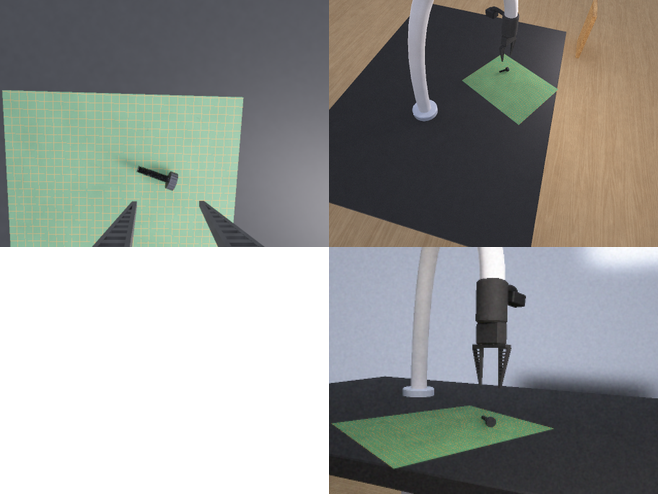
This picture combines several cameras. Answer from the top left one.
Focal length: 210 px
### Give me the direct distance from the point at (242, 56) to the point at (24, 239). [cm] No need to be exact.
32 centimeters.

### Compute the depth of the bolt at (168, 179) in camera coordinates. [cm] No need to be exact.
22 centimeters.

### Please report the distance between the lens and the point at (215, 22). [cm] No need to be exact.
23 centimeters.

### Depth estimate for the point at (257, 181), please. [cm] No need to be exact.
25 centimeters.

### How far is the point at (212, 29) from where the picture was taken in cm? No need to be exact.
23 centimeters.

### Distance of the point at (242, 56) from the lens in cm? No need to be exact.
24 centimeters.

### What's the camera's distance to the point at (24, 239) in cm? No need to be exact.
23 centimeters.

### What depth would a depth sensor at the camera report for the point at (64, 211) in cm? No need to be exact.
23 centimeters.

